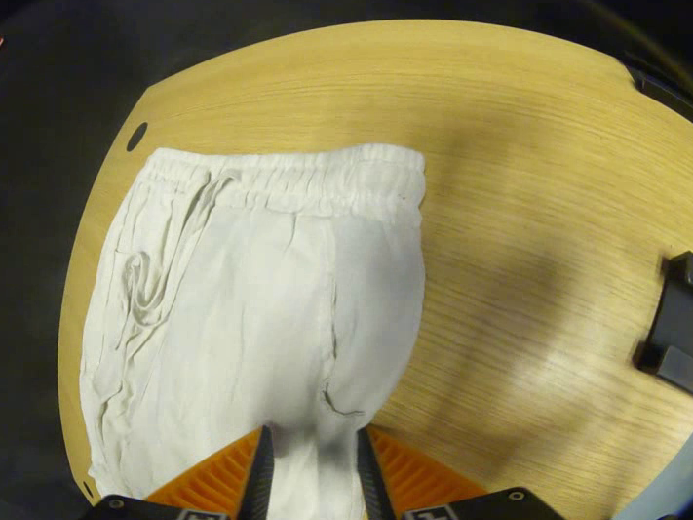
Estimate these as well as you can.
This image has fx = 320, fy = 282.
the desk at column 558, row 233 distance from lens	11.2 centimeters
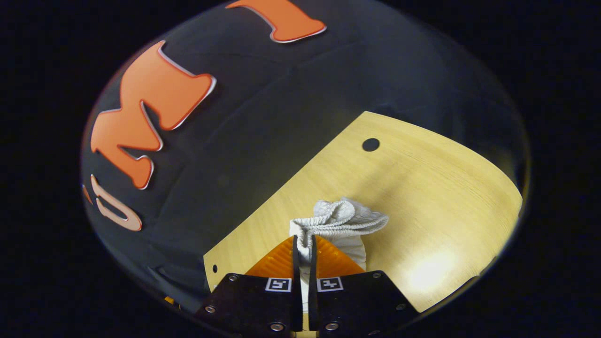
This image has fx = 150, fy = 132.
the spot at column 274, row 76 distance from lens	28.2 centimeters
